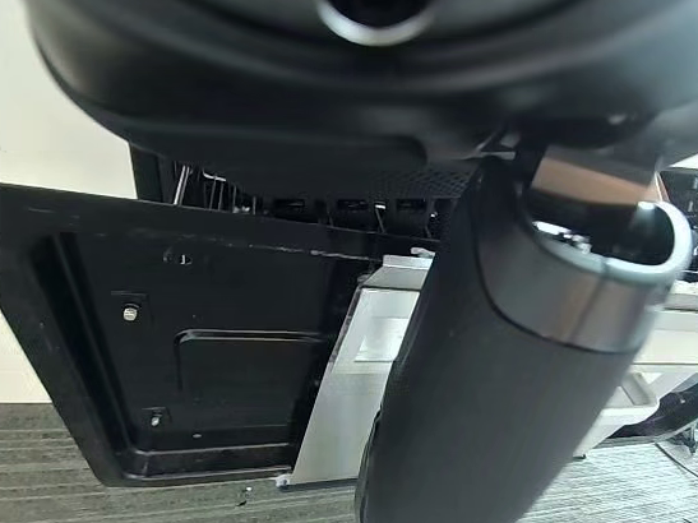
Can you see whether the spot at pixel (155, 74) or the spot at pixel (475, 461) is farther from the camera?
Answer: the spot at pixel (475, 461)
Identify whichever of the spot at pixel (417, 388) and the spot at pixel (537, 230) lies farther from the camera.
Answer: the spot at pixel (417, 388)
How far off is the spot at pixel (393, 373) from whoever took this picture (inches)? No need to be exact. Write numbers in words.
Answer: four inches
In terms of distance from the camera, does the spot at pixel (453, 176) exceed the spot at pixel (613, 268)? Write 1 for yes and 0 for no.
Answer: 1
